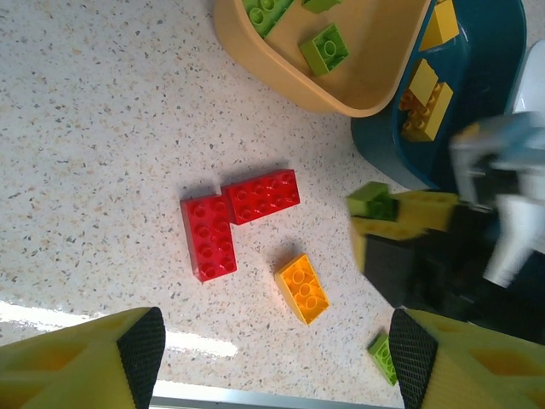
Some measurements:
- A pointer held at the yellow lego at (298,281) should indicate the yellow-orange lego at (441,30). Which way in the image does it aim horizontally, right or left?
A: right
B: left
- A
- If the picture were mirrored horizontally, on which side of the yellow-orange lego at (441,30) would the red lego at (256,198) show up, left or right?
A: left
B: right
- B
